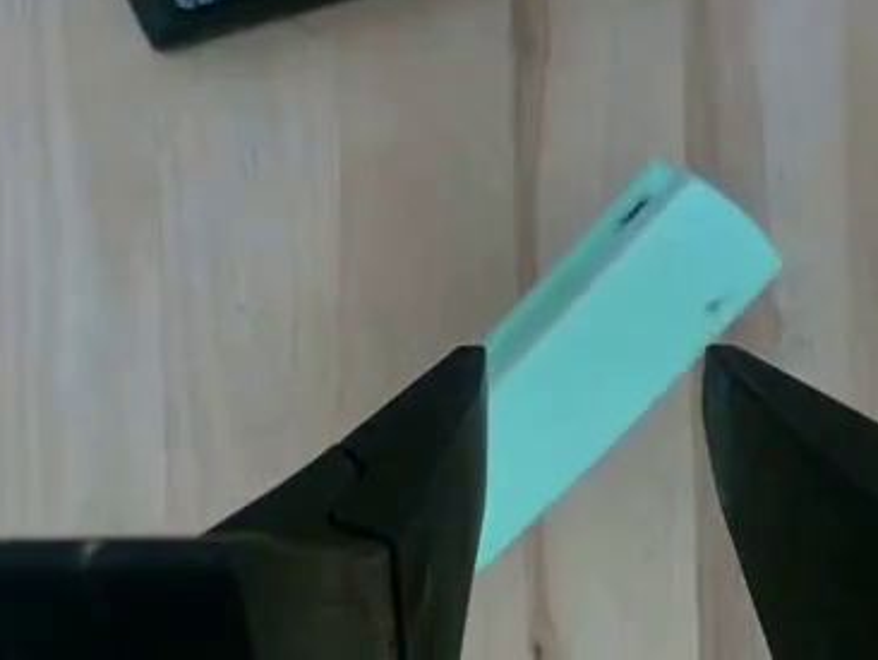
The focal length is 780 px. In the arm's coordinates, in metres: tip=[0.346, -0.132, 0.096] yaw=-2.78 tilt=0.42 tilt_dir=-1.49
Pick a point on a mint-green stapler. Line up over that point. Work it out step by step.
Mint-green stapler: at (622, 337)
Where the gripper would land: (538, 341)
Offset right in the image ≈ 0.017 m
Offset up in the image ≈ 0.001 m
Image right, in the arm's axes = (cos(yaw), sin(yaw)) = (cos(-2.78), sin(-2.78)) = (-0.935, -0.354)
Image up, in the arm's axes = (-sin(yaw), cos(yaw)) = (0.354, -0.935)
Move = offset right × image right + offset up × image up = 0.017 × (-0.935, -0.354) + 0.001 × (0.354, -0.935) = (-0.016, -0.007) m
Goal = tip + move = (0.346, -0.132) + (-0.016, -0.007) = (0.330, -0.139) m
Distance to move = √((-0.016)² + (-0.007)²) = 0.017 m
Lined up to begin with (within 0.02 m)? 0.017 < 0.02, so yes
